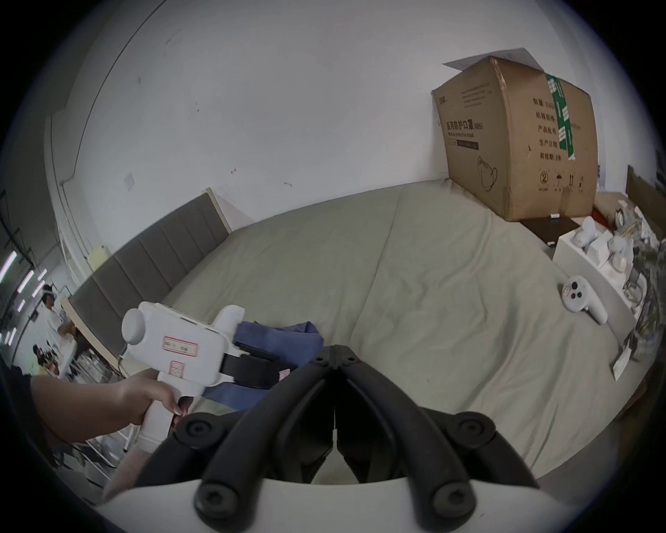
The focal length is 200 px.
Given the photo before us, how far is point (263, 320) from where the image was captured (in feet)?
1.367

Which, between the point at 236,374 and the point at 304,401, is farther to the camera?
the point at 236,374

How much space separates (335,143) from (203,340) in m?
1.066

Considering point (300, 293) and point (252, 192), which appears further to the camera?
point (252, 192)

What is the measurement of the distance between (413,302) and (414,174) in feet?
2.921

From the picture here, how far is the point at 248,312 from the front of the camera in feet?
1.507

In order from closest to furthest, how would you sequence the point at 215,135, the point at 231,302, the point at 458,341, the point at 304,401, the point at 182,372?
the point at 304,401, the point at 182,372, the point at 458,341, the point at 231,302, the point at 215,135

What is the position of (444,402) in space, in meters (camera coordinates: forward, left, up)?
(0.186, -0.143, -0.173)

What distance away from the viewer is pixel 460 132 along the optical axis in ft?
1.884

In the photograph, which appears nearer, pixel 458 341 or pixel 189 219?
pixel 458 341

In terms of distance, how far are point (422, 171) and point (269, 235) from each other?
87.8 centimetres

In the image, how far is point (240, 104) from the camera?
2.680ft

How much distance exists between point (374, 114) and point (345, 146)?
0.782ft

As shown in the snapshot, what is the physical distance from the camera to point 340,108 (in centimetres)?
80.1

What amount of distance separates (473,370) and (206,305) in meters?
0.696

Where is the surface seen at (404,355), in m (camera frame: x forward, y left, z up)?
(0.262, -0.108, -0.133)

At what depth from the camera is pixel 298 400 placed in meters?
0.063

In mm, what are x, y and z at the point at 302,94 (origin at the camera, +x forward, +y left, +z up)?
(772, 158, 907)

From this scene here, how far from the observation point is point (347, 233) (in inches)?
25.38

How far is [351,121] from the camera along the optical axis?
2.746 ft

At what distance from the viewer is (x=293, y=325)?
0.367 metres

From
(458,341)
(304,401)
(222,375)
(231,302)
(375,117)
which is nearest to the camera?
(304,401)

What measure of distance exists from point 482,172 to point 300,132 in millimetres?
907
